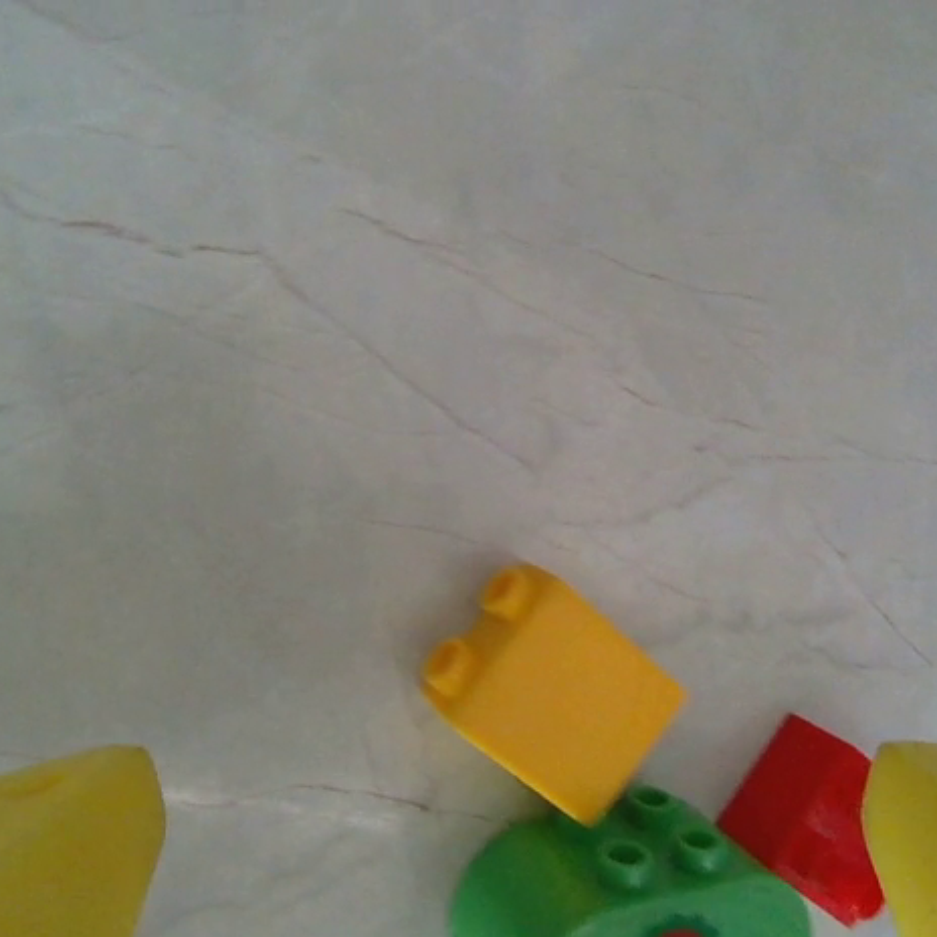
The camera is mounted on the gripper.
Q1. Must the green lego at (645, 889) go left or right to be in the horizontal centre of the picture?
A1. left

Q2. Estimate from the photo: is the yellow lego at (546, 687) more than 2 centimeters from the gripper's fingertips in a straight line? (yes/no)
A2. yes

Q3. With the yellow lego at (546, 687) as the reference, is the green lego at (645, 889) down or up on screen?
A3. down

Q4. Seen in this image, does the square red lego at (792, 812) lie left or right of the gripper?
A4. right

